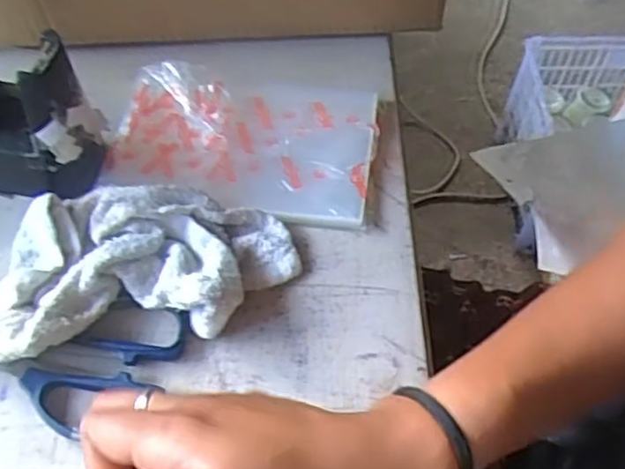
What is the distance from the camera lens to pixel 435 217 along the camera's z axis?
55.05 inches

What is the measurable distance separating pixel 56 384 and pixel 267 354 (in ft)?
0.39

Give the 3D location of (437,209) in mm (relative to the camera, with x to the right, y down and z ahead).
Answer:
(254, -51, 1411)

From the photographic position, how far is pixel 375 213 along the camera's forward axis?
1.484 ft

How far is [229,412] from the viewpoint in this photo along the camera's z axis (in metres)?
0.27

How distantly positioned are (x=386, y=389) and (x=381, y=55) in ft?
0.91

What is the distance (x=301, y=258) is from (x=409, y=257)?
0.07 metres

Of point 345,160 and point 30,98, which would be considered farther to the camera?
point 345,160

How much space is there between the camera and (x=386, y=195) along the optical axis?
0.46 meters

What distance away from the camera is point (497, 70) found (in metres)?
1.68

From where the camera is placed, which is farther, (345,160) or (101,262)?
(345,160)

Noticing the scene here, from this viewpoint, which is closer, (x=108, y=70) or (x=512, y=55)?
(x=108, y=70)

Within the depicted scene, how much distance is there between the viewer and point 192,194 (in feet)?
1.43

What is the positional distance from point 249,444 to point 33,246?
0.794ft

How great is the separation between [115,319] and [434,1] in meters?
0.34

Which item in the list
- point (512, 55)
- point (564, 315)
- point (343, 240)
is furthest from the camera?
point (512, 55)

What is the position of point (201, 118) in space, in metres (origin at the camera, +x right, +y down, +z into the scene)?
(-0.079, -0.082, 0.490)

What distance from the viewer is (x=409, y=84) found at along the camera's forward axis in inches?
62.89

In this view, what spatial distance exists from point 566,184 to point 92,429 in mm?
655

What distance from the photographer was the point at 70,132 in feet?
1.40

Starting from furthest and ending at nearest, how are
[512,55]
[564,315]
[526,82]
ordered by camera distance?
[512,55] → [526,82] → [564,315]

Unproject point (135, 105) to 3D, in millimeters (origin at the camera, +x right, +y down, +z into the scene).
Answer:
(-128, -93, 495)

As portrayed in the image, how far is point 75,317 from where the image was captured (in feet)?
1.29
